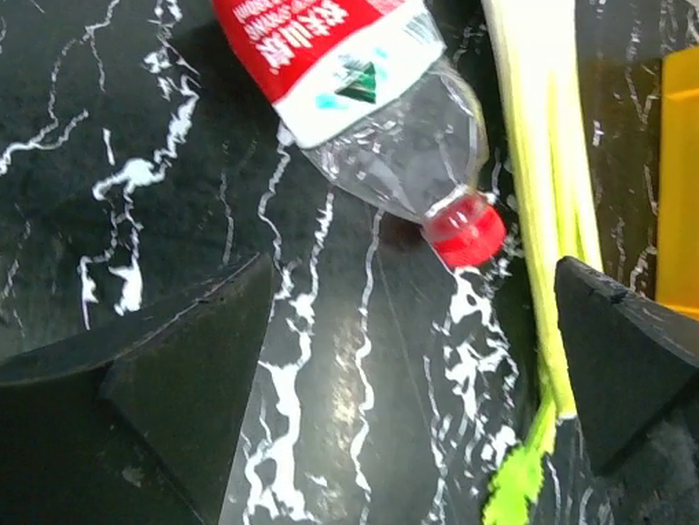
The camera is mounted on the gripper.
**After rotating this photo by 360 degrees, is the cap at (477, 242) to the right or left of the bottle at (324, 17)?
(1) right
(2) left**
(1)

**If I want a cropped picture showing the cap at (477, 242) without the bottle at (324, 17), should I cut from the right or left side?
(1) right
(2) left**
(2)

